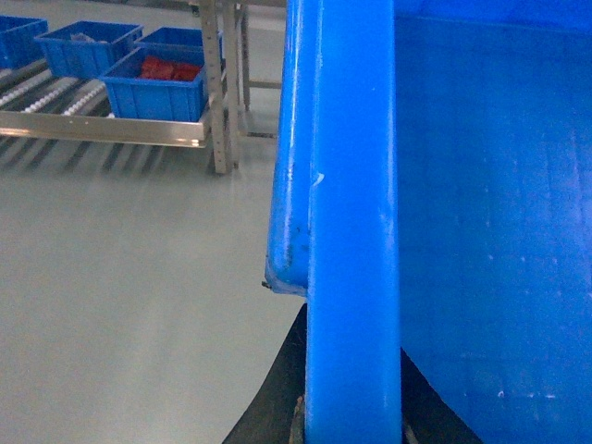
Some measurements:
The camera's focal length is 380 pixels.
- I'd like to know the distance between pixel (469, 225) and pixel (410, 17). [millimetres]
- Estimated: 148 mm.
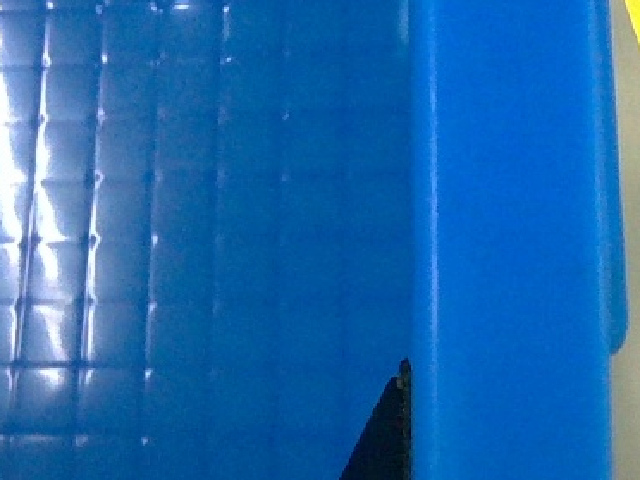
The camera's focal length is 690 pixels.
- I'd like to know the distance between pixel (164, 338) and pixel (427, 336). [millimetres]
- Estimated: 170 mm.
